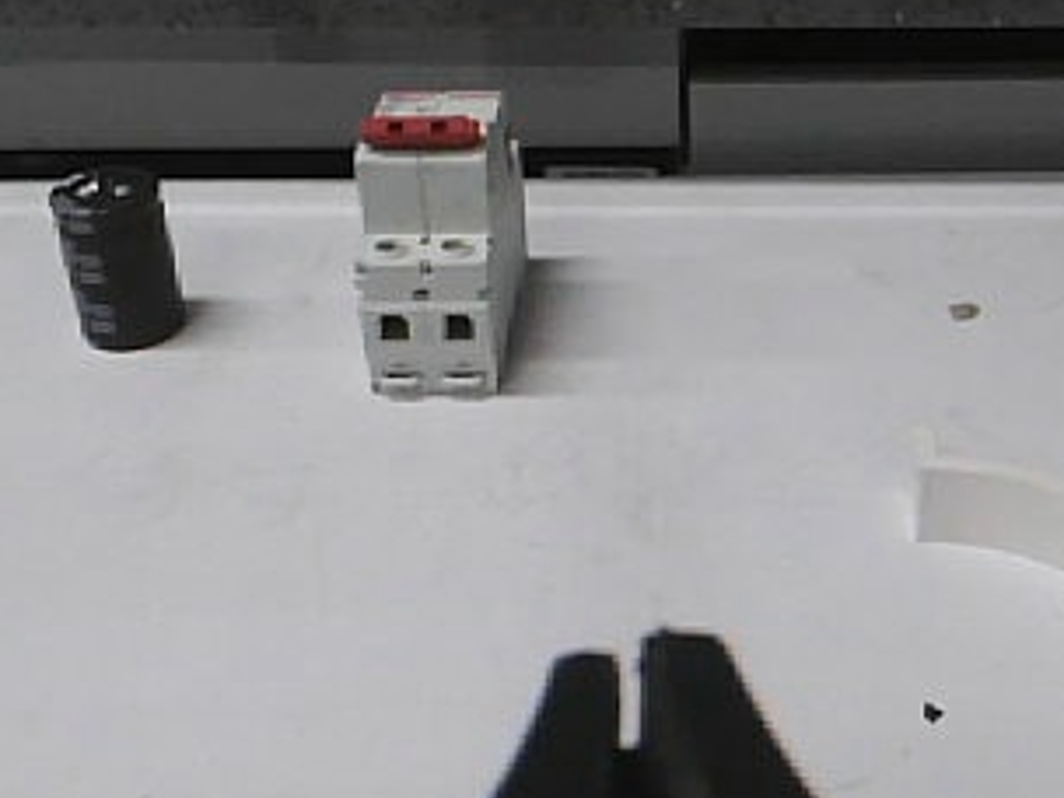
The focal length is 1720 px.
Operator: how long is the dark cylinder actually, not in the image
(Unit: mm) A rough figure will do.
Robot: Approx. 53 millimeters
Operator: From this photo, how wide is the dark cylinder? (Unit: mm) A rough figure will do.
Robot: Approx. 27 millimeters
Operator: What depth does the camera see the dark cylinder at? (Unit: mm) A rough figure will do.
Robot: Approx. 476 millimeters
